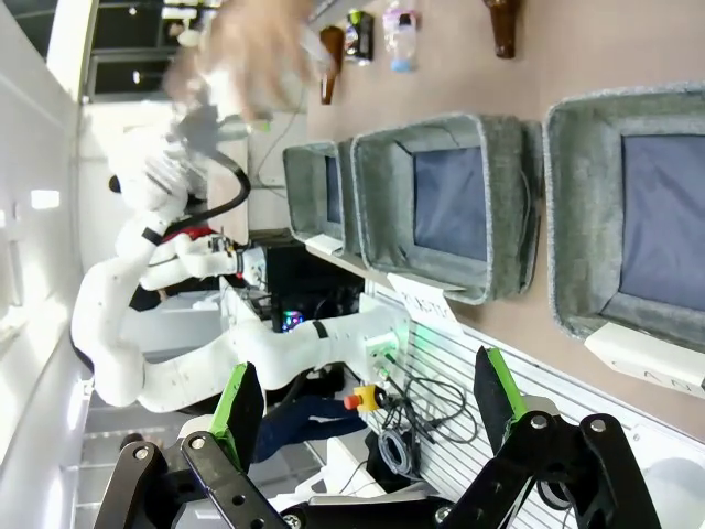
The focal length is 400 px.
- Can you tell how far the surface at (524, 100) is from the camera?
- about 17.7 in
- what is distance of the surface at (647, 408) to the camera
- about 13.2 in
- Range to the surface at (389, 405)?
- about 40.0 in
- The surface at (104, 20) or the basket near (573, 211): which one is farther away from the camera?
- the surface at (104, 20)
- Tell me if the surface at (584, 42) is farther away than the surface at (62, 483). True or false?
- false
